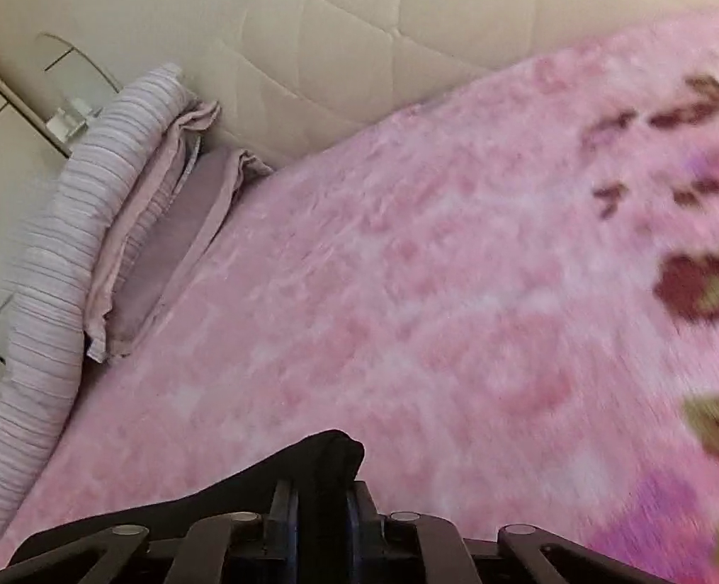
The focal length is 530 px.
Measured from the camera, the closer of point (x=669, y=510) and point (x=531, y=104) is point (x=669, y=510).
The depth of point (x=130, y=459) exceeds that of point (x=414, y=536) by 0.404m.
The 3D distance between point (x=669, y=510) and point (x=531, y=104) comes to 0.354m.
A straight line from point (x=130, y=459) to point (x=11, y=487) would be 0.340m long.
Point (x=625, y=273) is at a depth of 0.222m.
As for point (x=11, y=487) and point (x=76, y=103), the farther away is point (x=76, y=103).
